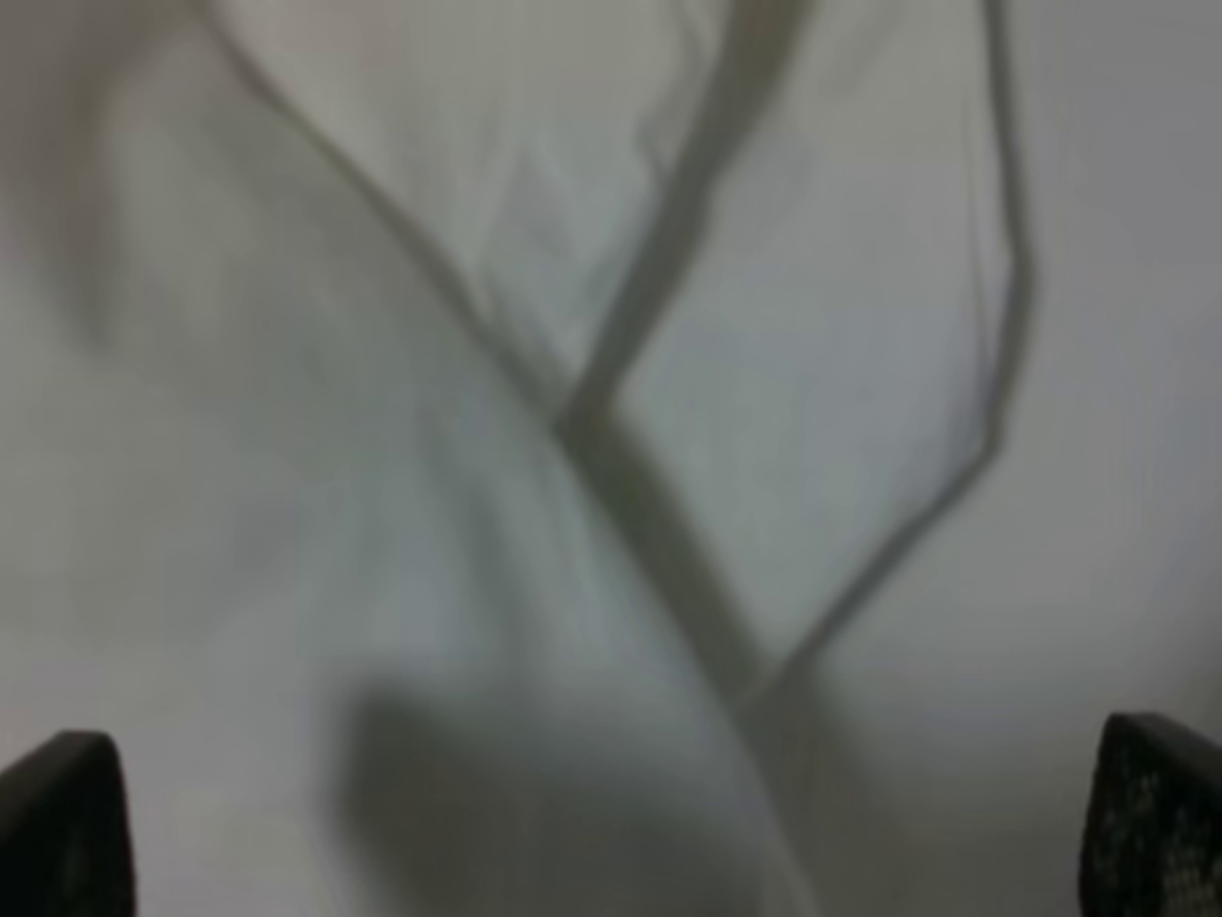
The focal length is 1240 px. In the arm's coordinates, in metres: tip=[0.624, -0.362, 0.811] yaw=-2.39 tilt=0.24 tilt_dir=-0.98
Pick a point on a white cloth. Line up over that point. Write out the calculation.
White cloth: at (238, 521)
Where the gripper would land: (569, 642)
Error right in the image ≈ -0.047 m
Error up in the image ≈ 0.020 m
Image right, in the arm's axes = (cos(yaw), sin(yaw)) = (cos(-2.39), sin(-2.39)) = (-0.731, -0.683)
Image up, in the arm's axes = (-sin(yaw), cos(yaw)) = (0.683, -0.731)
Move = error right × image right + error up × image up = -0.047 × (-0.731, -0.683) + 0.020 × (0.683, -0.731) = (0.048, 0.017) m
New position = tip + move = (0.624, -0.362) + (0.048, 0.017) = (0.672, -0.345) m
Distance to move = √(0.048² + 0.017²) = 0.051 m
Lined up to begin with (within 0.02 m)? 0.051 ≥ 0.02, so no
